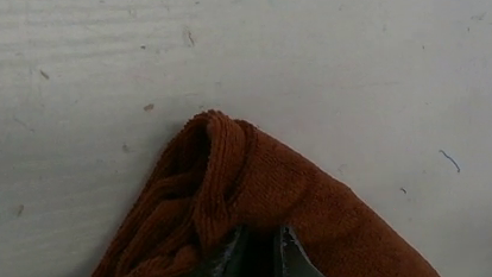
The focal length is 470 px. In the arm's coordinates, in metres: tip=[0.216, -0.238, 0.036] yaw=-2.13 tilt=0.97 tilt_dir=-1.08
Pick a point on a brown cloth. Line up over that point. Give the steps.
Brown cloth: at (222, 176)
Where the gripper would land: (261, 233)
Error right in the image ≈ -0.012 m
Error up in the image ≈ 0.019 m
Image right, in the arm's axes = (cos(yaw), sin(yaw)) = (cos(-2.13), sin(-2.13)) = (-0.531, -0.848)
Image up, in the arm's axes = (-sin(yaw), cos(yaw)) = (0.848, -0.531)
Move = error right * image right + error up * image up = -0.012 * (-0.531, -0.848) + 0.019 * (0.848, -0.531) = (0.022, 0.000) m
Target = tip + move = (0.216, -0.238) + (0.022, 0.000) = (0.238, -0.238) m
Distance to move = sqrt(0.022^2 + 0.000^2) = 0.022 m
Lined up already (within 0.02 m)? 0.022 >= 0.02, so no
